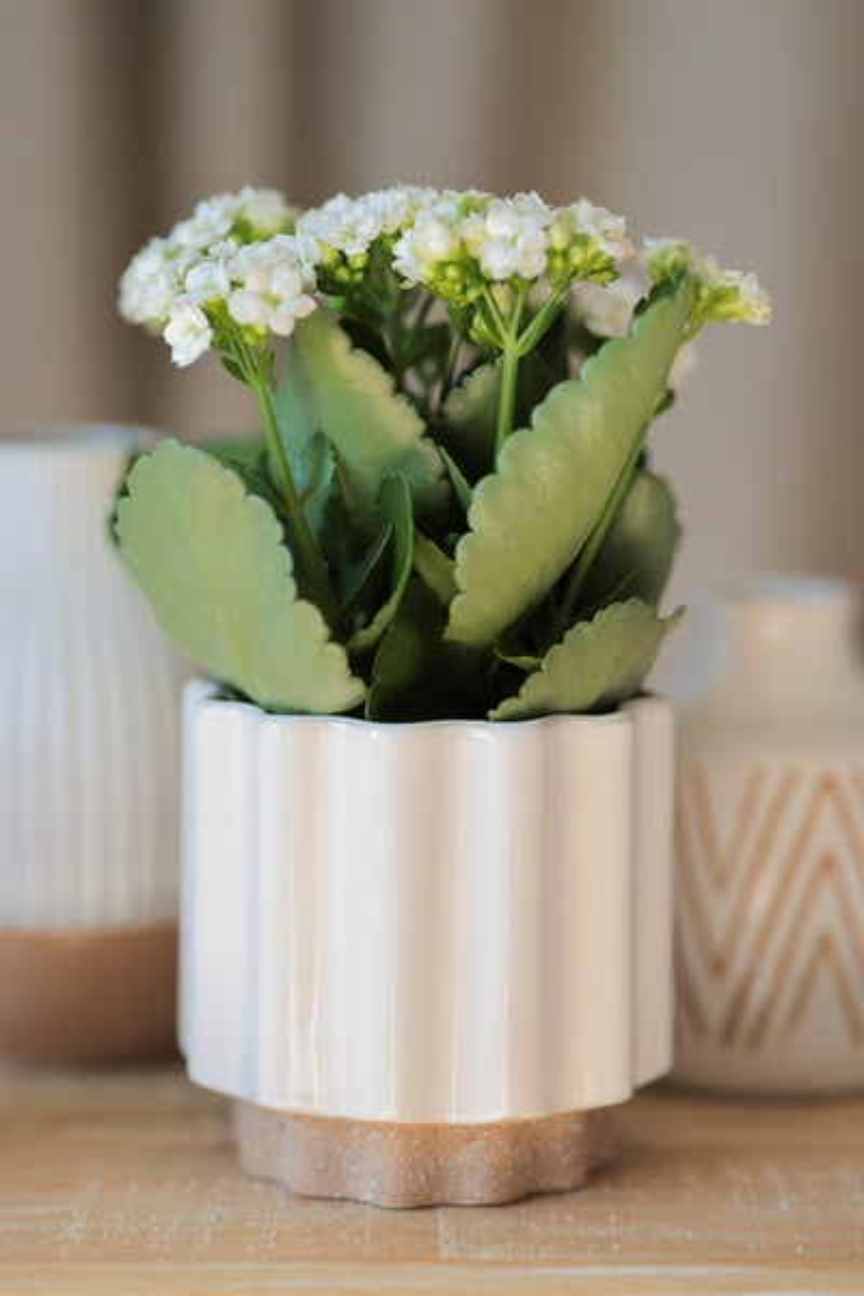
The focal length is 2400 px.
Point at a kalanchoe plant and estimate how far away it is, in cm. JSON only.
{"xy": [420, 452], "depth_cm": 59.5}
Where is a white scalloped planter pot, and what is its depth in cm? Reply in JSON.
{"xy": [424, 945], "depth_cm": 59.1}
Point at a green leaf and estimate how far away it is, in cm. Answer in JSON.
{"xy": [560, 474], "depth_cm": 57.4}
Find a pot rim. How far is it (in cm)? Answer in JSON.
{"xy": [396, 726], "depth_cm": 58.5}
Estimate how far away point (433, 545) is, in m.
0.588
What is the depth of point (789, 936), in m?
0.689
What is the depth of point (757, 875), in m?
0.690
